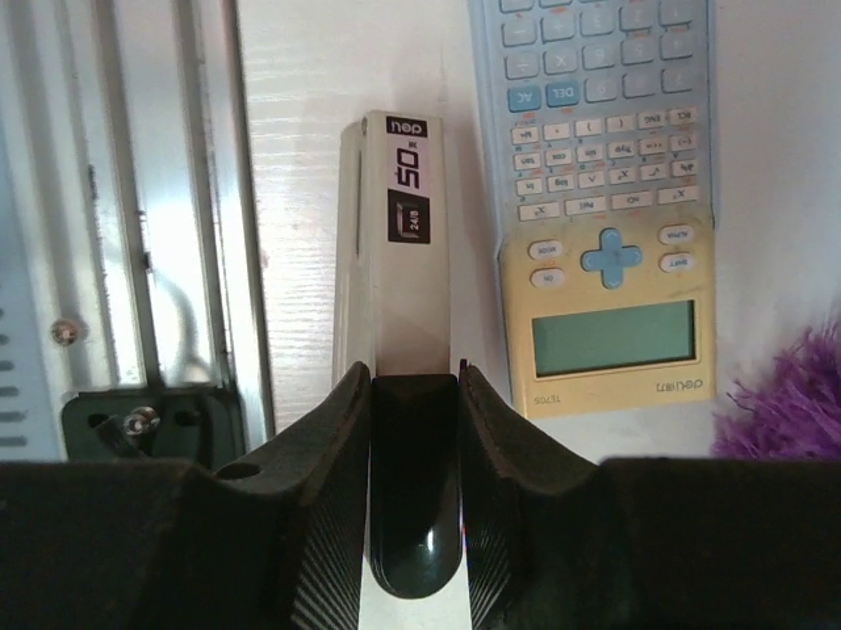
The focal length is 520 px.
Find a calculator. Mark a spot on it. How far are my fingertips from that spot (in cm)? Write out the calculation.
Where the fingertips would meet: pixel (414, 376), depth ≈ 14.9 cm
Calculator: pixel (597, 110), depth ≈ 17.4 cm
Forward = object depth - fingertip depth = 17.4 - 14.9 = 2.5 cm
Right of the fingertips ≈ 6.2 cm
Down from the fingertips ≈ -8.7 cm
Straight-line distance = √(forward² + right² + down²) = √(2.5² + 6.2² + (-8.7)²) = 11.0 cm
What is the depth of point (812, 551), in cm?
3.1
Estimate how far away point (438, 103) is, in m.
0.190
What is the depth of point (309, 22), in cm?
18.6
